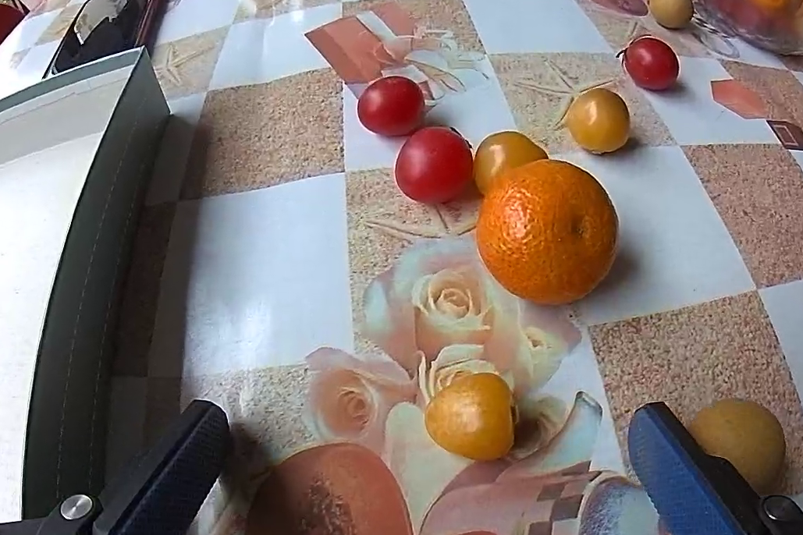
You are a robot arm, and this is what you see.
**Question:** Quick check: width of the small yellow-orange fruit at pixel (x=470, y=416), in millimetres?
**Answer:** 20 millimetres.

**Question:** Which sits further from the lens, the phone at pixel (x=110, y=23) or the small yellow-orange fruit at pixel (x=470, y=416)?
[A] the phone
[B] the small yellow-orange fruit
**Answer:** [A] the phone

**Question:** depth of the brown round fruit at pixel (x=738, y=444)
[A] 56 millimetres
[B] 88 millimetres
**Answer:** [B] 88 millimetres

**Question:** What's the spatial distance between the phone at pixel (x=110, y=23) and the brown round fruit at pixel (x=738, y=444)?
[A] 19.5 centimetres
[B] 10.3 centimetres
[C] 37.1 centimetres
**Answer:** [C] 37.1 centimetres

